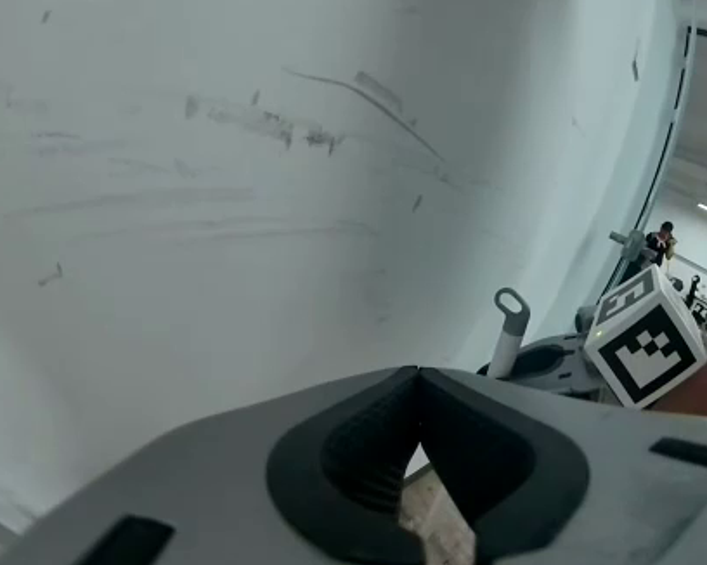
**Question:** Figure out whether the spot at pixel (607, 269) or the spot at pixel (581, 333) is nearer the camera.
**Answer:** the spot at pixel (581, 333)

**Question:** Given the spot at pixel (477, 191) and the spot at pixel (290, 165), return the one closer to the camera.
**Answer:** the spot at pixel (290, 165)

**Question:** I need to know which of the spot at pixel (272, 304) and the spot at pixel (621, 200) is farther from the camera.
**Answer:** the spot at pixel (621, 200)

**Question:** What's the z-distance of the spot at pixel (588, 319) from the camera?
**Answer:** approx. 0.172 m

